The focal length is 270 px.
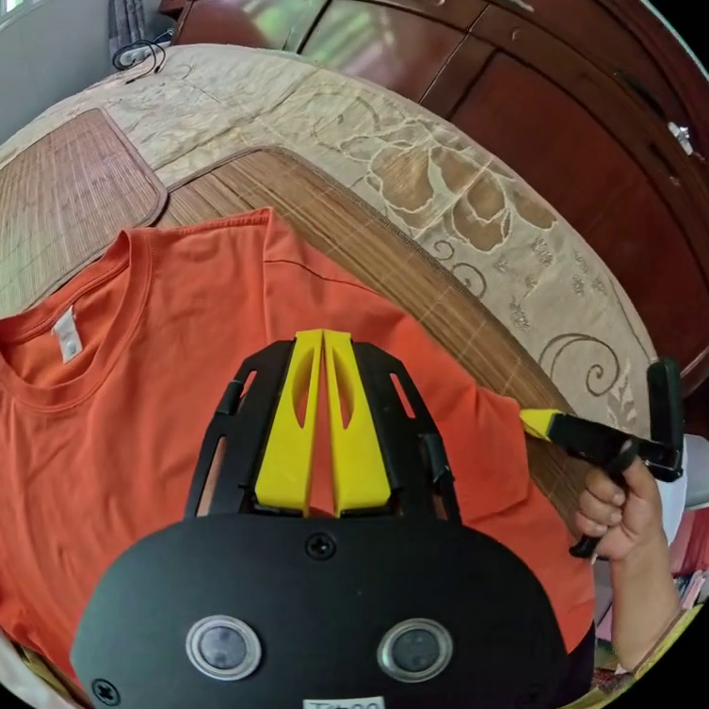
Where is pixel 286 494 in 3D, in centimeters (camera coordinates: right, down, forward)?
(-1.6, 3.6, 6.1)

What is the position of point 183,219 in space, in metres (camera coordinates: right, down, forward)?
(-0.195, -0.155, 0.240)

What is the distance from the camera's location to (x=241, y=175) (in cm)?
27.7

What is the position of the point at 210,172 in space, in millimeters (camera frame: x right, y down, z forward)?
(-187, -243, 268)

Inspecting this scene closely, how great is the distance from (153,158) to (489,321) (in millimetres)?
524

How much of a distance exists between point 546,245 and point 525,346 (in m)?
0.140

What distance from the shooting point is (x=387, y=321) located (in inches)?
9.75

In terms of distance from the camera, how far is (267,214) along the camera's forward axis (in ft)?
0.867

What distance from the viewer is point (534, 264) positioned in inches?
11.62

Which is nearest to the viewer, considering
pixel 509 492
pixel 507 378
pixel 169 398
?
pixel 169 398

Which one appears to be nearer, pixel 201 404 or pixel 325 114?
pixel 201 404

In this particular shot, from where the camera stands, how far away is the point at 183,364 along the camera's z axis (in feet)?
0.634

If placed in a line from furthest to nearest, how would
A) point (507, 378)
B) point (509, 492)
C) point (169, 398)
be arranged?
point (507, 378) > point (509, 492) > point (169, 398)

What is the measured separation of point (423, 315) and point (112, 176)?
48.0cm

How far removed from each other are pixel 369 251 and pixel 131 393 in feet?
0.907

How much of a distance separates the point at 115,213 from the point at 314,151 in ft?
0.948

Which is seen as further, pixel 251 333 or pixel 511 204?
pixel 511 204

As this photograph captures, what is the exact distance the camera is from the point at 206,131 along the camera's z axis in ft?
0.937

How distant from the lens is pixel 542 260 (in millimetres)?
292

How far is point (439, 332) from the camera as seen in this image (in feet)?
0.895

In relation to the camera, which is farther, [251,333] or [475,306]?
[475,306]

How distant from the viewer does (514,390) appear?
0.906ft

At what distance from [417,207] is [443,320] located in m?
0.156
